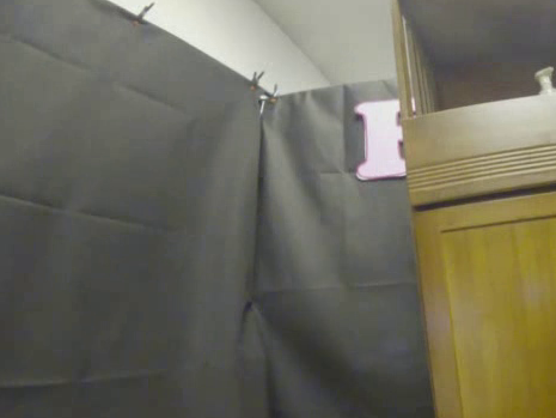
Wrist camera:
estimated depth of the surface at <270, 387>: 116 centimeters.
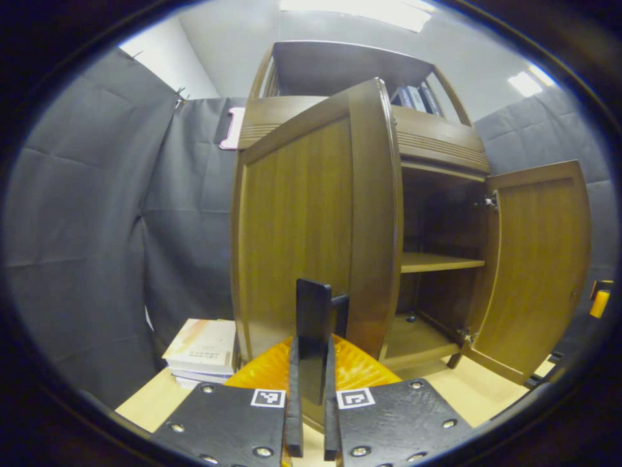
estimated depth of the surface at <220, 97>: 104 centimeters.
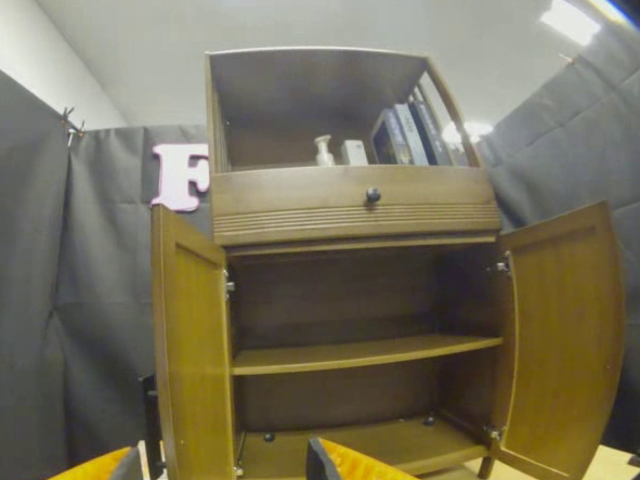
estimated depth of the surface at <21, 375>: 64 centimeters.
